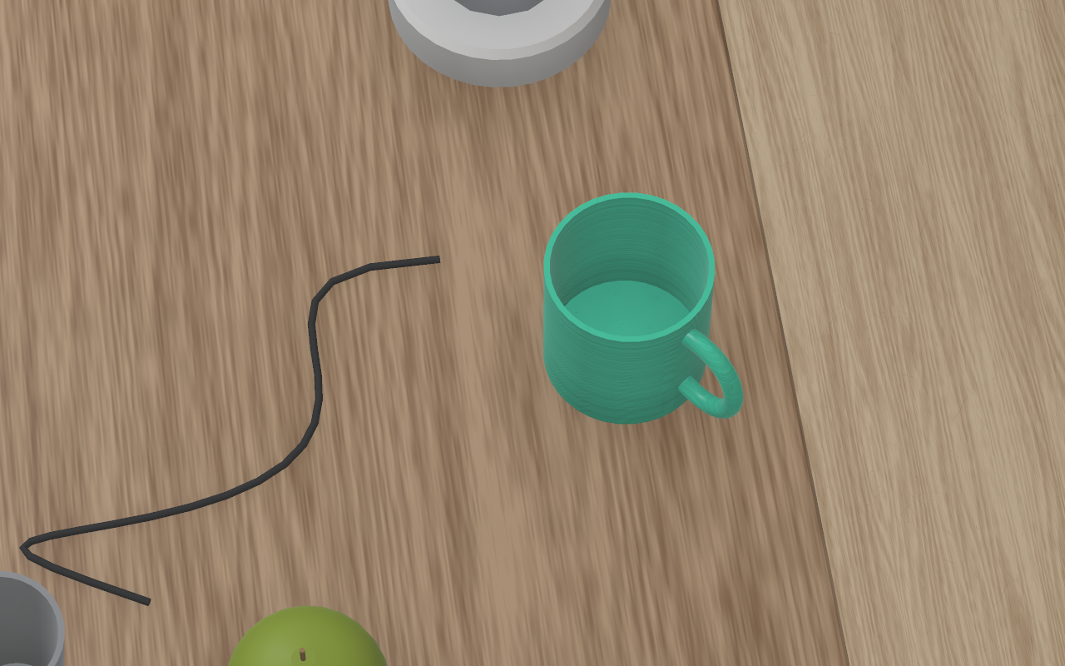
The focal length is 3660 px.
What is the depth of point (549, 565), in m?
1.819
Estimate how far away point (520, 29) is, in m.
1.928
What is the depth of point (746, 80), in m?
2.892
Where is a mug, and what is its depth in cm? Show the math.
Position in the image: (632, 292)
Opposite edges: (632, 192), (646, 421)
Size in the image = sqrt((646 - 632)^2 + (421 - 192)^2) = 229 px
Physical size ≈ 11.9 cm
Distance from the camera = focal length * physical size / size in the image = 3660 * 11.9 / 229 = 190.2 cm
